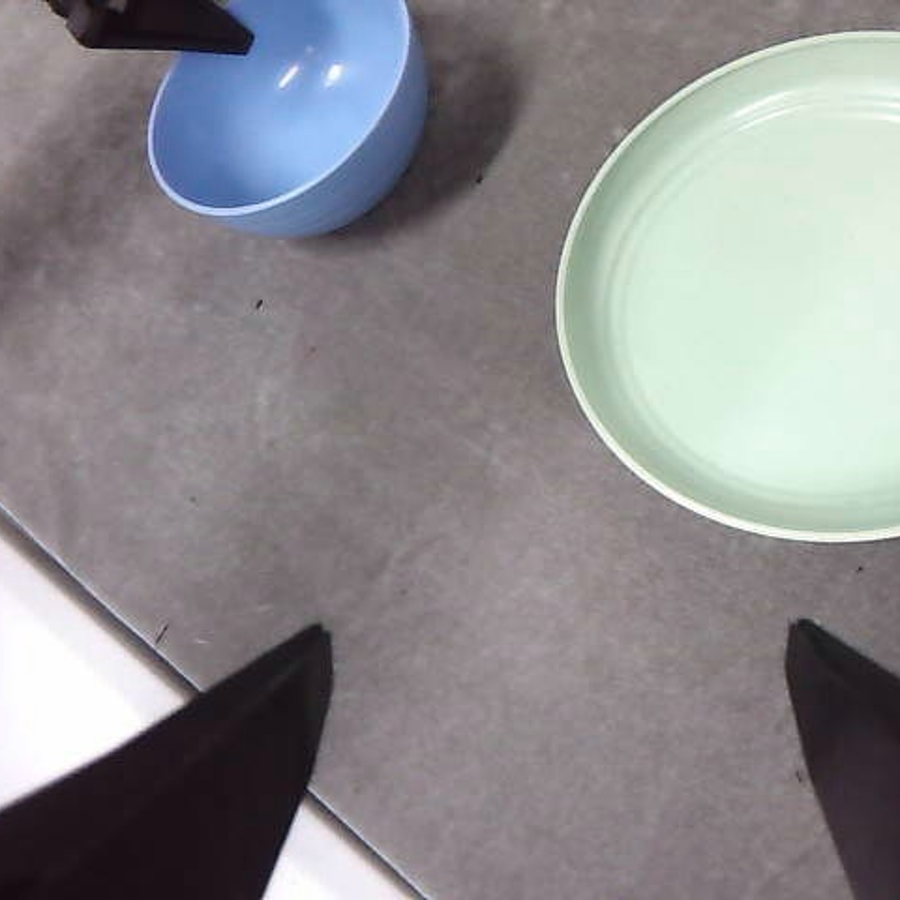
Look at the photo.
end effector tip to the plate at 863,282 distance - 25cm
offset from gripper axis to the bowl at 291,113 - left 13cm, up 7cm
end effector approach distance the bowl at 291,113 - 35cm
